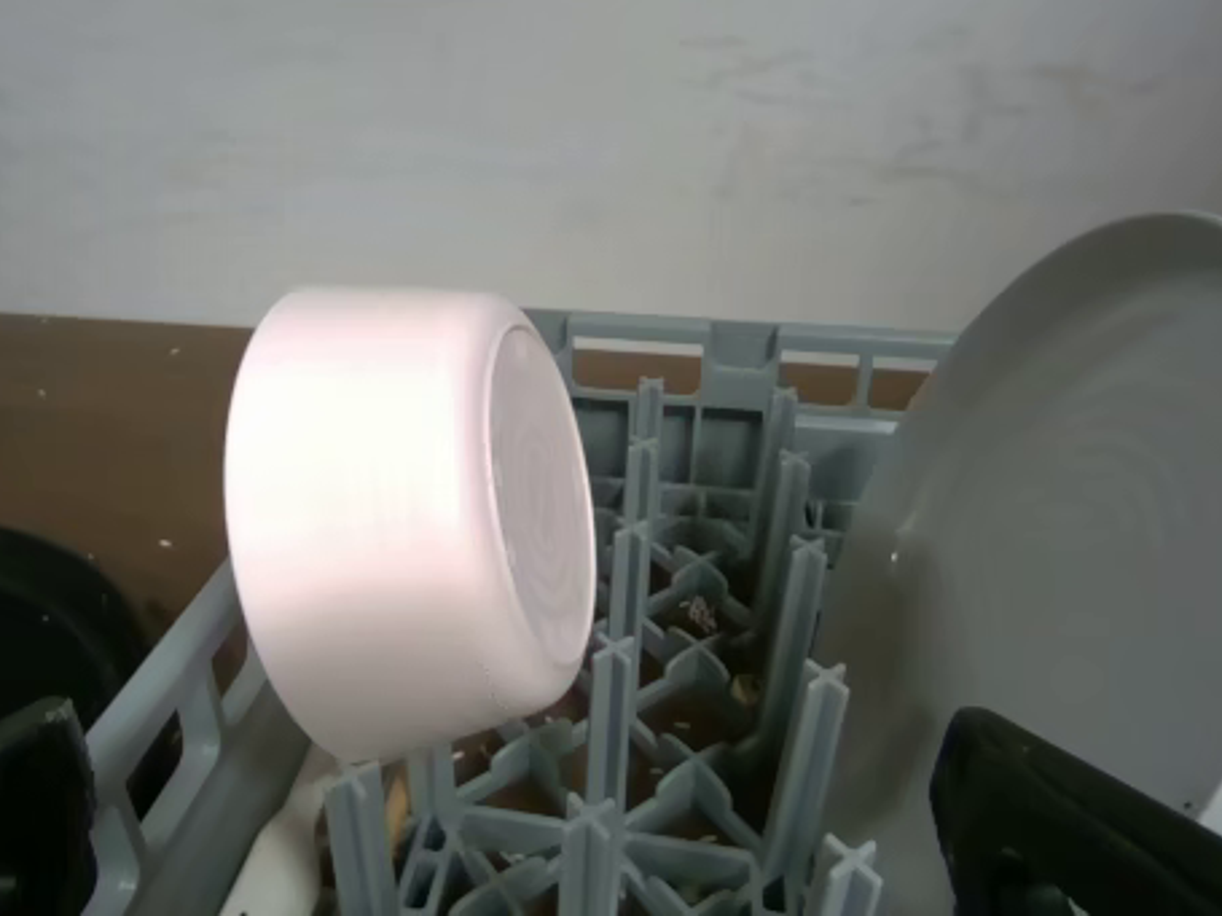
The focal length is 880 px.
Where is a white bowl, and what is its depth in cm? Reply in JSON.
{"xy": [414, 511], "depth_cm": 15.4}
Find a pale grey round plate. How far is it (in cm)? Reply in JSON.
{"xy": [1153, 511], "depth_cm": 19.3}
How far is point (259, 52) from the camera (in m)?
0.591
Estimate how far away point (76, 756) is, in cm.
9.4
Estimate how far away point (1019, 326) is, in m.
0.255
